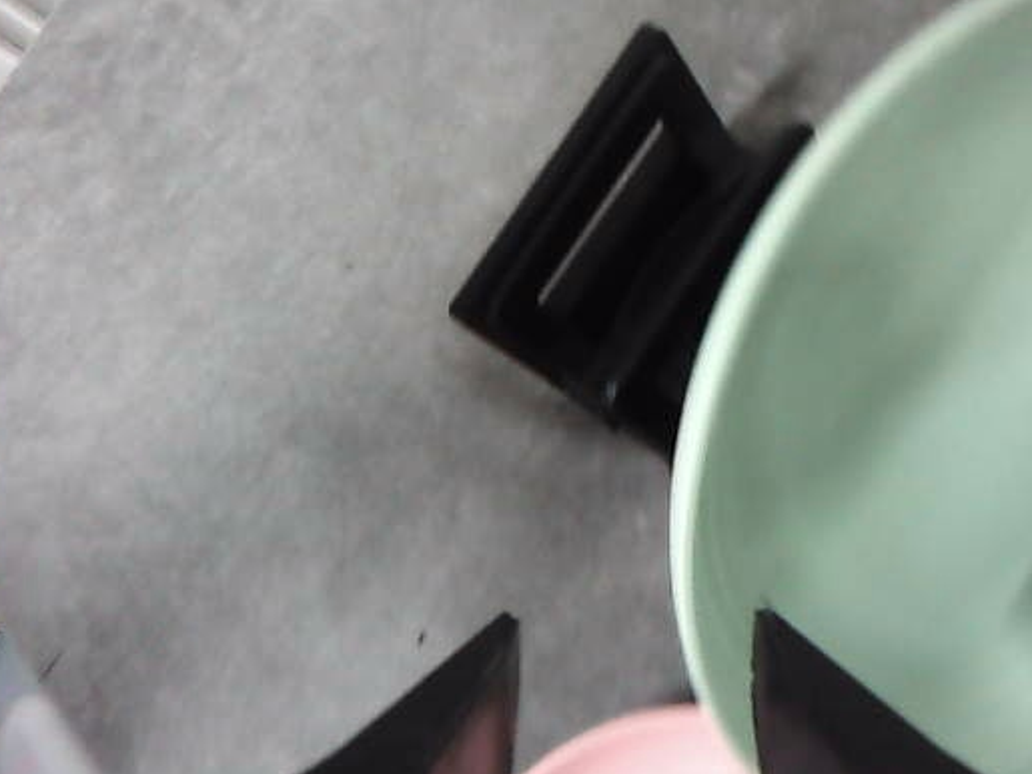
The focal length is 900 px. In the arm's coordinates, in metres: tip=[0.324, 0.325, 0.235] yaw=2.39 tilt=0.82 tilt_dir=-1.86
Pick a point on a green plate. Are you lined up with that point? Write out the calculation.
Green plate: at (976, 392)
Where the gripper would land if it went straight down: (893, 707)
Error right in the image ≈ 0.042 m
Error up in the image ≈ 0.069 m
Image right, in the arm's axes = (cos(yaw), sin(yaw)) = (cos(2.39), sin(2.39)) = (-0.731, 0.683)
Image up, in the arm's axes = (-sin(yaw), cos(yaw)) = (-0.683, -0.731)
Move = error right * image right + error up * image up = 0.042 * (-0.731, 0.683) + 0.069 * (-0.683, -0.731) = (-0.078, -0.022) m
Goal = tip + move = (0.324, 0.325) + (-0.078, -0.022) = (0.246, 0.303) m
Length of the move = sqrt((-0.078)^2 + (-0.022)^2) = 0.081 m
Lined up (within 0.02 m)? 0.081 >= 0.02, so no
